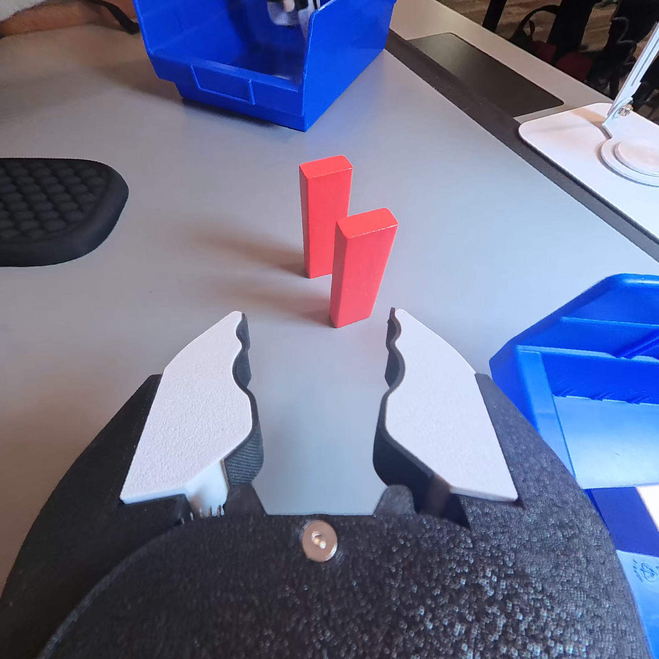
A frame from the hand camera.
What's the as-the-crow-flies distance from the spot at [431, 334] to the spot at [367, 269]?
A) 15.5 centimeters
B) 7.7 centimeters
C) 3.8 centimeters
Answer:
B)
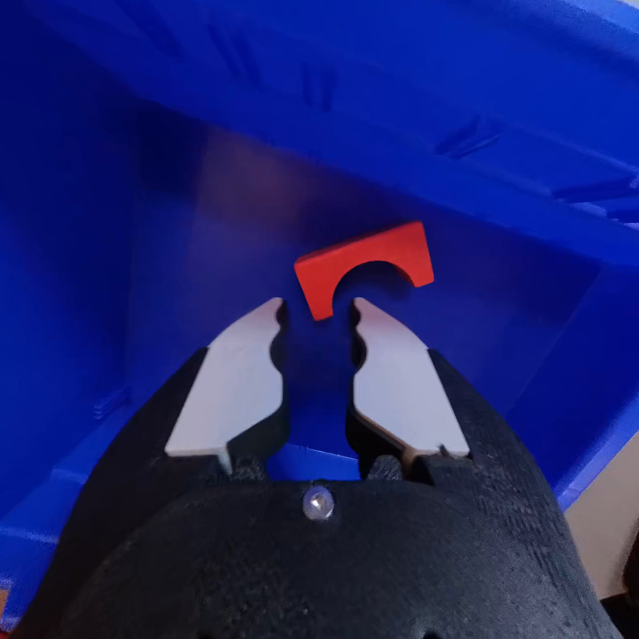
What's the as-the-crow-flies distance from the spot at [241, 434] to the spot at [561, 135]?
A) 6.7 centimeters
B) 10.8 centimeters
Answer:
B)
